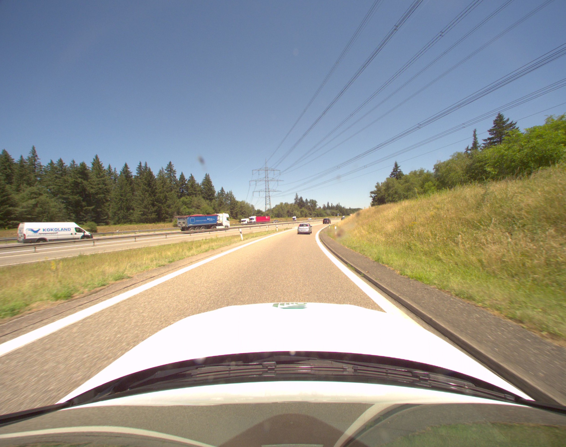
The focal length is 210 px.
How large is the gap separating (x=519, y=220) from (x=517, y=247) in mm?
1687

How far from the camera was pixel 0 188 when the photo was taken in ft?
209

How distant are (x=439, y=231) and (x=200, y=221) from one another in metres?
39.2

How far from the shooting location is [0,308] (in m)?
3.88

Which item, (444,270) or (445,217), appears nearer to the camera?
(444,270)

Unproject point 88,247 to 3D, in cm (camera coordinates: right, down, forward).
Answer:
(-2094, 265, 2235)

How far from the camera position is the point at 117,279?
5.83m

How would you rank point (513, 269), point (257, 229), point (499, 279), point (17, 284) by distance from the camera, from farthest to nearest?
point (257, 229) > point (17, 284) > point (513, 269) > point (499, 279)

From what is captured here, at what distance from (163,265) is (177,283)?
119 inches

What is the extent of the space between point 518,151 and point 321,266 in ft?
51.0

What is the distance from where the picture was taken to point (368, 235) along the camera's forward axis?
48.8 feet

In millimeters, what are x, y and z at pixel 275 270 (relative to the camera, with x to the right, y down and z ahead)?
(-368, 1588, 7088)

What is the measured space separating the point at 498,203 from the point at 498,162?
327 inches

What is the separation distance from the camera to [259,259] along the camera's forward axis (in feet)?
30.3

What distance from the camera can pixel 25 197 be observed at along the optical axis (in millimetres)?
70956

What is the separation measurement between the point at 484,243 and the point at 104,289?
35.3 ft

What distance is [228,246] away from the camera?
1434 centimetres

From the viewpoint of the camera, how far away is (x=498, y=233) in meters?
6.20

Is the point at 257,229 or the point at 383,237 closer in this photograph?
the point at 383,237

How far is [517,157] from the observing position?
12.8m

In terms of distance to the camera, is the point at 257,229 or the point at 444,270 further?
the point at 257,229

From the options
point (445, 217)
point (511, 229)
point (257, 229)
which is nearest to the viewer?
point (511, 229)

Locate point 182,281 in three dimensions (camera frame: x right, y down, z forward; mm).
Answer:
(-2764, 1563, 5622)
